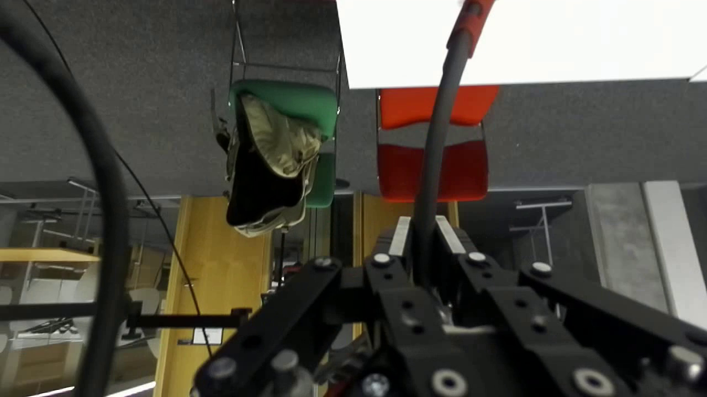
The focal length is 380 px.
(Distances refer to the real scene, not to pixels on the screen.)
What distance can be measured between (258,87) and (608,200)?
144.03 inches

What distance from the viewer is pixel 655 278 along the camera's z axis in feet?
11.184

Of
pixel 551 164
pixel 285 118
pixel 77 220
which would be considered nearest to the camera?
pixel 285 118

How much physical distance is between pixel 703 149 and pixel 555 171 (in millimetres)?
1004

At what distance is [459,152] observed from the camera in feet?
5.621

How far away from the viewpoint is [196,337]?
3.886 m

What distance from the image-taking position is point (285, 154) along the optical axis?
146.2cm

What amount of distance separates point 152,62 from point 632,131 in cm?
309.7

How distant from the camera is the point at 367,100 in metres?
2.363

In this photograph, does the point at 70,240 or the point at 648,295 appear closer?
the point at 648,295

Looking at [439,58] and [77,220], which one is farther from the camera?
[77,220]

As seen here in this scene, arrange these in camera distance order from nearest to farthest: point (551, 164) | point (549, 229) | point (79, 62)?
point (79, 62), point (551, 164), point (549, 229)

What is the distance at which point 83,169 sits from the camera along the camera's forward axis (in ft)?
11.586

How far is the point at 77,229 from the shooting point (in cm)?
475.9

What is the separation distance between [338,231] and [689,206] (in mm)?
3482

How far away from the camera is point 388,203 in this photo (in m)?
4.286

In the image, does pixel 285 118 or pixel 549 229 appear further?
pixel 549 229

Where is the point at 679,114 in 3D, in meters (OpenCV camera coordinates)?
(2.118, -0.536, 2.420)

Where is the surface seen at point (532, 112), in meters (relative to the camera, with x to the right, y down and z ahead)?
(1.175, -0.549, 2.412)

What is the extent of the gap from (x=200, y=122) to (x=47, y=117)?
1.046 metres

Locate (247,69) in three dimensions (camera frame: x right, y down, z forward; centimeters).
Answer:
(-53.2, -68.3, 200.9)

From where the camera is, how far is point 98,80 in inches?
85.15

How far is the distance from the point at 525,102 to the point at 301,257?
2.757 m
